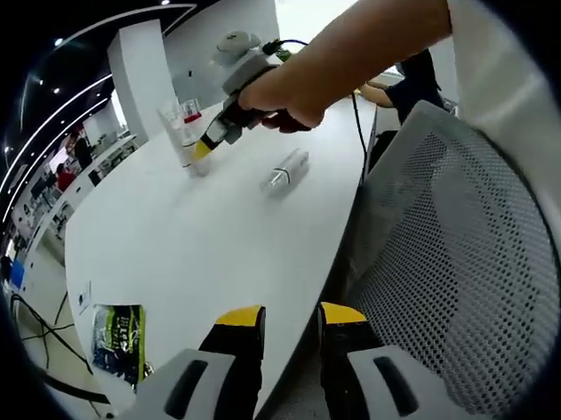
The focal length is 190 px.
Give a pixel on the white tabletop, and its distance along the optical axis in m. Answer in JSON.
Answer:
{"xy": [191, 235], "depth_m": 0.257}

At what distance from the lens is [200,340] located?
5.78 inches

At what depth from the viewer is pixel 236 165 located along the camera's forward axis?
38.6cm

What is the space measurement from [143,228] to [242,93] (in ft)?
0.97

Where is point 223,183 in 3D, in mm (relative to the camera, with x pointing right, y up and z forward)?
(-108, 51, 344)

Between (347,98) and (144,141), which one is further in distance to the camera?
(144,141)

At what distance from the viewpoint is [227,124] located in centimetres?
20.9

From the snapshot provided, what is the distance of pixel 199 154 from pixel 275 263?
19.2cm

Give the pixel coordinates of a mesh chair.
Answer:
(448, 271)

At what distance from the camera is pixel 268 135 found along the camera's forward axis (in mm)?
492

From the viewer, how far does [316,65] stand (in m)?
0.12

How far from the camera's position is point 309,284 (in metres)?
0.18

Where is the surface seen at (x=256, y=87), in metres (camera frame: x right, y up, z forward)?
(-0.025, 0.120, 0.154)

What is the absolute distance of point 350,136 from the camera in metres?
0.43

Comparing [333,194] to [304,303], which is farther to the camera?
[333,194]

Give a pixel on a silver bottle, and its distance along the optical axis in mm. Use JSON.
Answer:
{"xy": [287, 169], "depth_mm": 293}

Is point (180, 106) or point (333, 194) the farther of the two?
point (180, 106)

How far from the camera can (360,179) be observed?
0.990ft

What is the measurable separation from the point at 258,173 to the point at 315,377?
12.88 inches

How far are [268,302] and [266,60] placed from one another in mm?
254

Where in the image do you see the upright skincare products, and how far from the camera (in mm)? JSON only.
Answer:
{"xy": [180, 129], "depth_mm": 320}
